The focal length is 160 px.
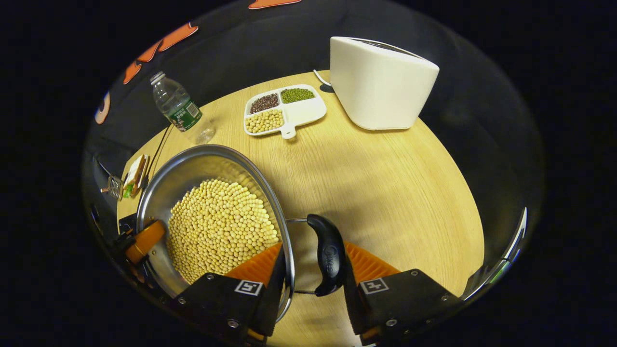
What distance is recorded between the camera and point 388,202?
187 mm

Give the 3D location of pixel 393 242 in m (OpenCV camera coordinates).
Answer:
(0.109, 0.097, 0.163)

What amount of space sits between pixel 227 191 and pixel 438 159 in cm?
36.3

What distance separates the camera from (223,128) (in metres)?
0.279

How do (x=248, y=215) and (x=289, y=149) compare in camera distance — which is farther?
(x=289, y=149)

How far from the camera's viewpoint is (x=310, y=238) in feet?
0.585

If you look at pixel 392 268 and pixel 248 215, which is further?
pixel 248 215

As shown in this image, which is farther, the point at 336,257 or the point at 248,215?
the point at 248,215

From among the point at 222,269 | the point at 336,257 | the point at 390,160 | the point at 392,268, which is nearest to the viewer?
the point at 392,268

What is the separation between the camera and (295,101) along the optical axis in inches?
10.52

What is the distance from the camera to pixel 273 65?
0.361m

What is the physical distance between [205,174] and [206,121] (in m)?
0.135

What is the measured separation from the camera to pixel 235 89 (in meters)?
0.405

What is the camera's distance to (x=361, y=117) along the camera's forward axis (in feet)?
0.693

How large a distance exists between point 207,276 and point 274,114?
0.903 ft

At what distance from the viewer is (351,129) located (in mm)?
247

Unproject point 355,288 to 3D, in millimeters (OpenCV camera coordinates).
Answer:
(28, 77, 67)

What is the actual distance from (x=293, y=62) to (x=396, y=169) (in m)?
0.480

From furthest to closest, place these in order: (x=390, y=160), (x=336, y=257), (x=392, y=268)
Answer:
(x=390, y=160) > (x=336, y=257) > (x=392, y=268)

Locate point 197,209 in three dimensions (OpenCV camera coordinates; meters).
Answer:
(-0.177, 0.058, 0.193)

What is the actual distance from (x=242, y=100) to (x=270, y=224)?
0.344 meters

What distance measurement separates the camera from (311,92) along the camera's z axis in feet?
0.929

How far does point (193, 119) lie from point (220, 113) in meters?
0.119
